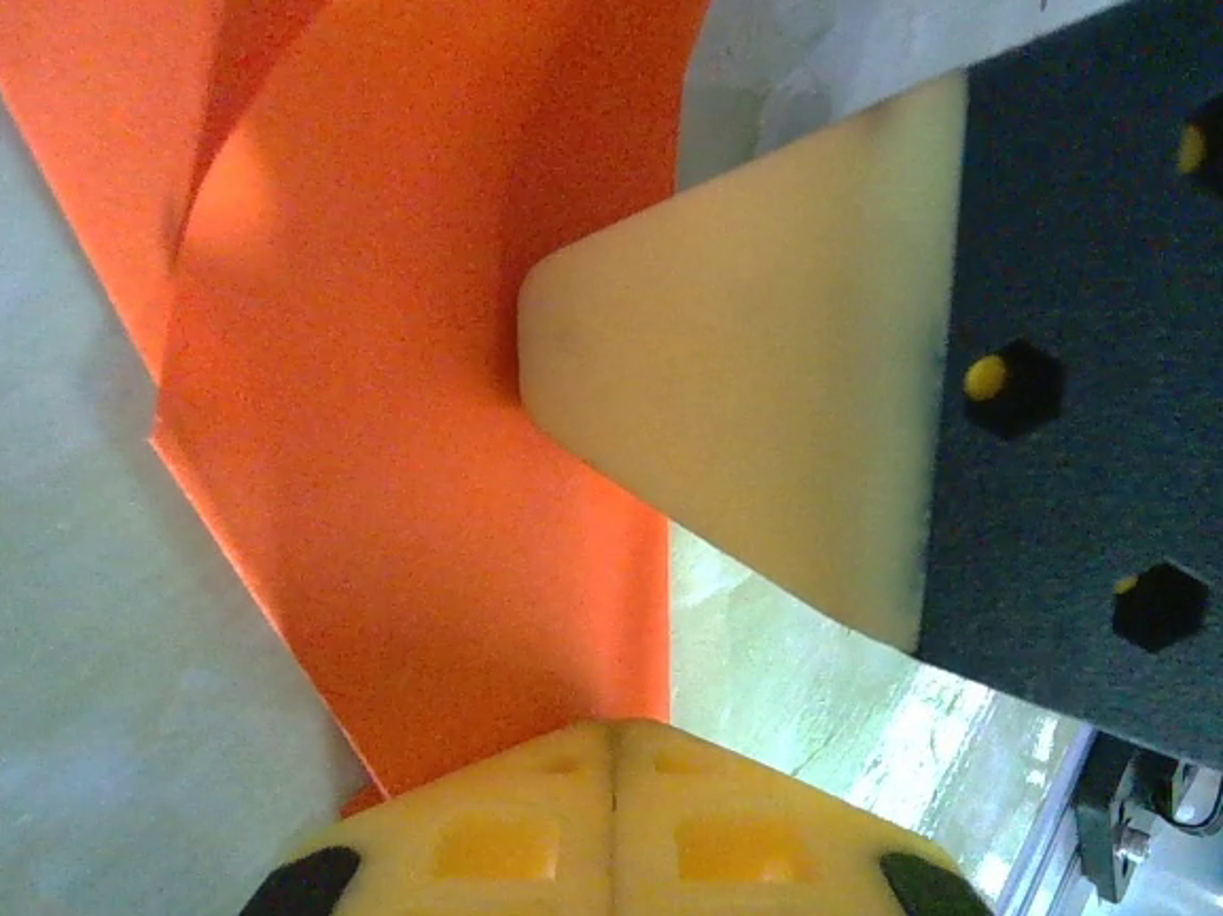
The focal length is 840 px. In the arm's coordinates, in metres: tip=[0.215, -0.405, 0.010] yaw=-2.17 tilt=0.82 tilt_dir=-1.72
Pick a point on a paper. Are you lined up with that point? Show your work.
Paper: pixel (414, 370)
Going straight down, the gripper lands at: (613, 713)
Gap right in the image: about -0.026 m
Gap up in the image: about 0.042 m
Image right, in the arm's axes = (cos(yaw), sin(yaw)) = (cos(-2.17), sin(-2.17)) = (-0.564, -0.826)
Image up, in the arm's axes = (-sin(yaw), cos(yaw)) = (0.826, -0.564)
Move = gap right * image right + gap up * image up = -0.026 * (-0.564, -0.826) + 0.042 * (0.826, -0.564) = (0.049, -0.002) m
New position = tip + move = (0.215, -0.405) + (0.049, -0.002) = (0.264, -0.407) m
Distance to move = sqrt(0.049^2 + (-0.002)^2) = 0.049 m
Lined up (within 0.02 m)? 0.049 >= 0.02, so no
